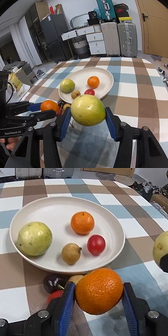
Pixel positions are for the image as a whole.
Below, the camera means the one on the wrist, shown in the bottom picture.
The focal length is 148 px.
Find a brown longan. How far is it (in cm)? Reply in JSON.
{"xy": [71, 254], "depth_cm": 21.0}
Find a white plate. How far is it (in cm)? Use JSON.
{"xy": [114, 227], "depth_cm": 29.0}
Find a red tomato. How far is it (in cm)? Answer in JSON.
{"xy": [96, 245], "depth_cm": 23.2}
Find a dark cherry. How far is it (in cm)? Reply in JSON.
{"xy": [52, 283], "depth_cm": 17.7}
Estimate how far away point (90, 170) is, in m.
2.49
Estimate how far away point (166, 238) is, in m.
0.14
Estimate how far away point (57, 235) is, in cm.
26.4
